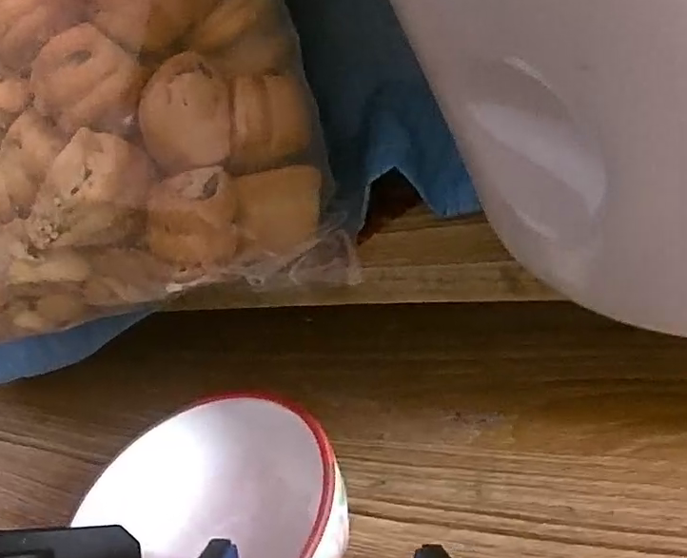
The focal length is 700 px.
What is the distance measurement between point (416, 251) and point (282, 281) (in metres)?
0.037

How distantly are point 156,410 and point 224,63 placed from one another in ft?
0.557

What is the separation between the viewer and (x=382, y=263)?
17.4 centimetres

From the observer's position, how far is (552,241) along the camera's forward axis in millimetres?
118

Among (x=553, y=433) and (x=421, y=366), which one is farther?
(x=421, y=366)

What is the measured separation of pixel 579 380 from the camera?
0.206 metres

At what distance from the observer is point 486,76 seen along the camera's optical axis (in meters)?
0.107

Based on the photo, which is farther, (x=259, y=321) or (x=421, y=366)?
(x=259, y=321)

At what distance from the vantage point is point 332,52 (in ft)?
0.584

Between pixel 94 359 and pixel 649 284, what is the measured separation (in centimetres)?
29.5

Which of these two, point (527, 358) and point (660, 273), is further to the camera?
point (527, 358)

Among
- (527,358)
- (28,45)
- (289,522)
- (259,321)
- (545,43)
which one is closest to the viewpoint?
(545,43)

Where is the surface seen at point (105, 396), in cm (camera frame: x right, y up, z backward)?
(-11.1, -5.3, -31.1)

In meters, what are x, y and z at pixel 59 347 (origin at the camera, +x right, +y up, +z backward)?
(-0.104, -0.023, -0.242)

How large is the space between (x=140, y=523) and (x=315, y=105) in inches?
4.81

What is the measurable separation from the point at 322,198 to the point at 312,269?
0.018m

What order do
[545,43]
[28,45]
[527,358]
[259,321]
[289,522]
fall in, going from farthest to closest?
[259,321] > [527,358] > [289,522] > [28,45] > [545,43]

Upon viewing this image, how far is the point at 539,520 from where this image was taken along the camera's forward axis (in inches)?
6.83

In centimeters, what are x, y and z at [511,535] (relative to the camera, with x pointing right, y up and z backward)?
(4.5, -6.7, -17.4)

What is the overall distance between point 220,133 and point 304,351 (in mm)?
130

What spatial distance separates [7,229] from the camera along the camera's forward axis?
17.5cm

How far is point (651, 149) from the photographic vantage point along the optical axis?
9.0 centimetres

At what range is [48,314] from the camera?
7.55 inches
